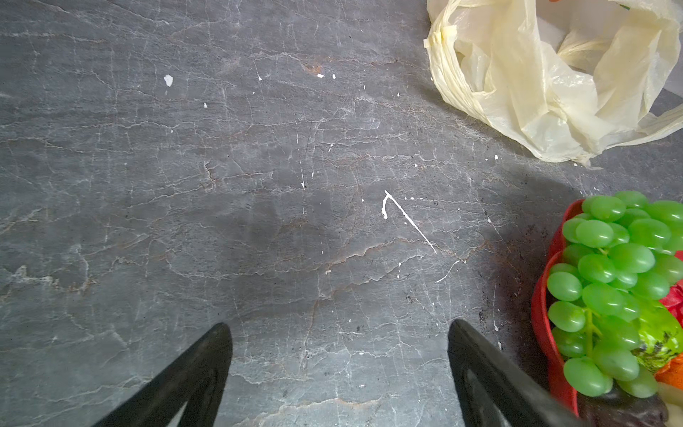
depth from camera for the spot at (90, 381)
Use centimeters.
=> Its depth is about 13.2 cm.
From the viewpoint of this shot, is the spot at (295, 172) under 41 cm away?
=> yes
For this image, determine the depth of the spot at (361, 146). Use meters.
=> 0.228 m, roughly.
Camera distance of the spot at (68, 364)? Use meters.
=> Its depth is about 0.131 m.
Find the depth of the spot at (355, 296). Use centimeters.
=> I'd say 18.5 cm.
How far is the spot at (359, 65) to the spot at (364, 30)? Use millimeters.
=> ~52 mm
